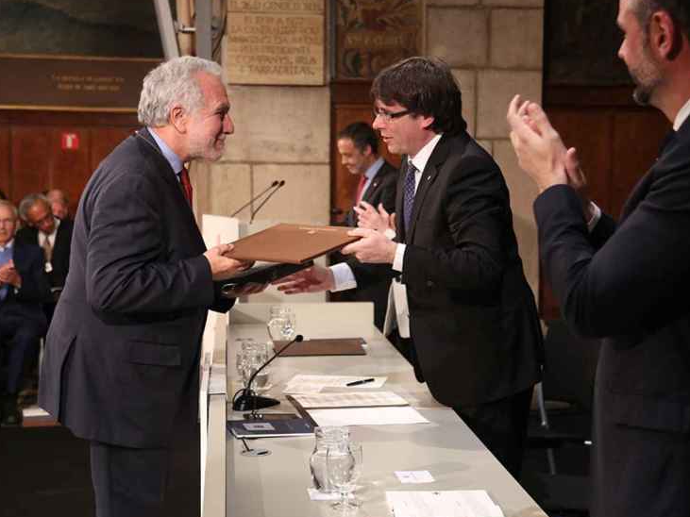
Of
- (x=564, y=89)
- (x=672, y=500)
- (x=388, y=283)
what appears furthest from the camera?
(x=564, y=89)

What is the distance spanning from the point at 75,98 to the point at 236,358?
10.7 metres

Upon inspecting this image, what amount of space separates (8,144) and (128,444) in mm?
11416

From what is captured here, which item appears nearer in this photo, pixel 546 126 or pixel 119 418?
pixel 546 126

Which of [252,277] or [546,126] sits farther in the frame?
[252,277]

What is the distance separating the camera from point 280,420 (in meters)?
2.71

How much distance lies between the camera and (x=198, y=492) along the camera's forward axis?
4.64 m

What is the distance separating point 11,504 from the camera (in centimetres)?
485

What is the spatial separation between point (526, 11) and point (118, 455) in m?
4.75

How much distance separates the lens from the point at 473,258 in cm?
262

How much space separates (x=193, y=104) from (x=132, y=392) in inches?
30.4

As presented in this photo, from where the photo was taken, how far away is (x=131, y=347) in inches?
101

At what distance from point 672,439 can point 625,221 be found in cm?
33

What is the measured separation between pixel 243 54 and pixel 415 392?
12.6 feet

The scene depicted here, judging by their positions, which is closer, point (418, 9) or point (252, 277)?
point (252, 277)

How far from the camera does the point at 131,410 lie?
2561mm

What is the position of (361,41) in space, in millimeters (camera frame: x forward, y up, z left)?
(6704, 1442, -107)

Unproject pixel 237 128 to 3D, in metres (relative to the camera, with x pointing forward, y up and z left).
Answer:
(6.44, 0.83, 0.69)

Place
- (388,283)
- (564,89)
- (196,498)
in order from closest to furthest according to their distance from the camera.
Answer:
(196,498) < (388,283) < (564,89)

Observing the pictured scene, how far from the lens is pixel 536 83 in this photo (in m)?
6.56

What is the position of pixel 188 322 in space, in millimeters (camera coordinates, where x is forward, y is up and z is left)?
(2664, -168, 412)

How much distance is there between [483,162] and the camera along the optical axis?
274 centimetres

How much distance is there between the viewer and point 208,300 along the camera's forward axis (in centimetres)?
256
